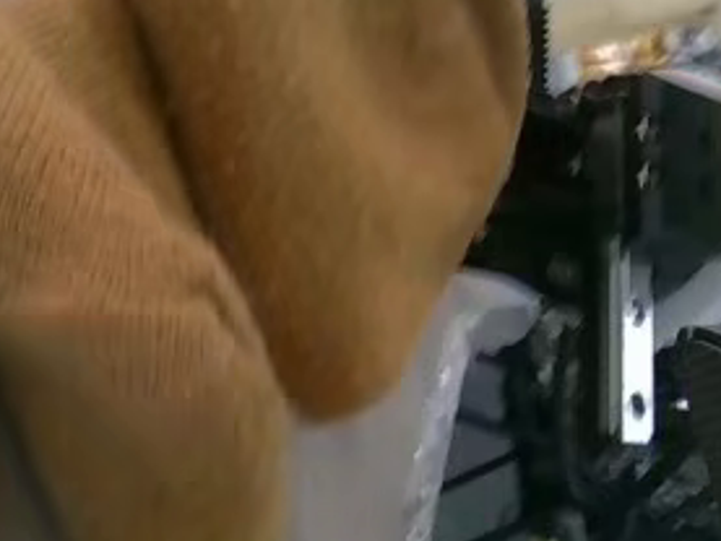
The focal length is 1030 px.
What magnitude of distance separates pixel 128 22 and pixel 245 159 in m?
0.02

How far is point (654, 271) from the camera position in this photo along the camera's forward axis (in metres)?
0.23

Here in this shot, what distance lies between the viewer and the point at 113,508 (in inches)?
3.61

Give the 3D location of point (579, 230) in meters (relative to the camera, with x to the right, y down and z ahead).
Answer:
(0.046, -0.009, 0.224)

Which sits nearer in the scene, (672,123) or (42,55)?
(42,55)

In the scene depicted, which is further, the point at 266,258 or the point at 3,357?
the point at 266,258

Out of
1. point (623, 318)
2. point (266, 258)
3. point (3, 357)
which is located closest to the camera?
point (3, 357)

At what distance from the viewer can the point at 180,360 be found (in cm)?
8.8

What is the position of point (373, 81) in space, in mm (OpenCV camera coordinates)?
(1, -26, 144)

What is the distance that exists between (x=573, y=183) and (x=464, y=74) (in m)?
0.07

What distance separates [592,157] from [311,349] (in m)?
0.11

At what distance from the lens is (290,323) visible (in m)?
0.13

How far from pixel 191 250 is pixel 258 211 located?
34mm

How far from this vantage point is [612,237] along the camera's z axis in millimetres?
219

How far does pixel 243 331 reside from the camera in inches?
3.74

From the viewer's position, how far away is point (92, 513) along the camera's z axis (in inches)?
3.64

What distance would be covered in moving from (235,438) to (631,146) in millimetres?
153

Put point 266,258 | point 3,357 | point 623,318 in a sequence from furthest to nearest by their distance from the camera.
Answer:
point 623,318, point 266,258, point 3,357

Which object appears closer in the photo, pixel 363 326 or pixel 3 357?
pixel 3 357

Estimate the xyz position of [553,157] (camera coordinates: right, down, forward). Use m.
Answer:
(0.041, -0.025, 0.227)

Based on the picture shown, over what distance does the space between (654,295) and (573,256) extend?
21 millimetres

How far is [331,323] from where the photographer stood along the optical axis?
136mm

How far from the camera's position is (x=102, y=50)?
114 millimetres
